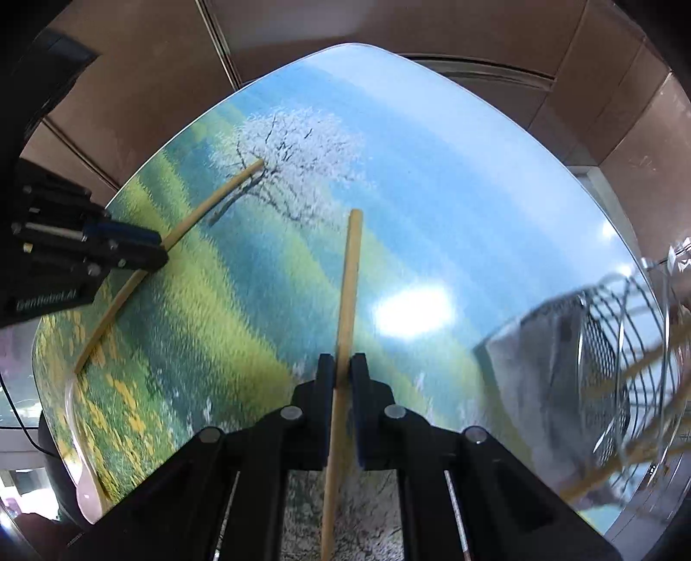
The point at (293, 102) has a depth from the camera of 169 millimeters.
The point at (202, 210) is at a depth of 149 millimeters.
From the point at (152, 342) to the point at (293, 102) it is 202 millimeters.
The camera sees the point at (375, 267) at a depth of 134 millimeters.
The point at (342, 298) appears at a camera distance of 131 millimeters.
